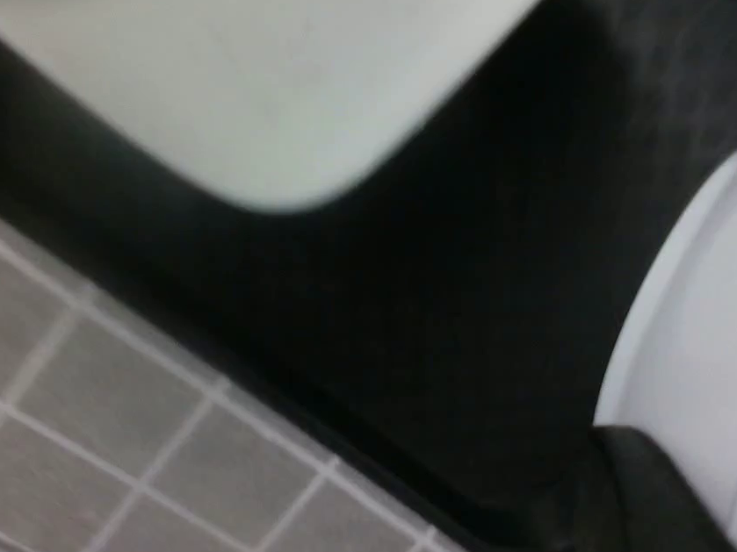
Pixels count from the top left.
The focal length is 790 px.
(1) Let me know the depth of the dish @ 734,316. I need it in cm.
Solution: 10.0
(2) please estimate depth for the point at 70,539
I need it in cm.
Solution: 24.6
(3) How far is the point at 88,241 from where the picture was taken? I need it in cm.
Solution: 20.2
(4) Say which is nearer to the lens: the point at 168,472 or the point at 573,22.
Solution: point at 573,22
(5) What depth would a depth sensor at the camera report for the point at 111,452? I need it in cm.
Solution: 23.6
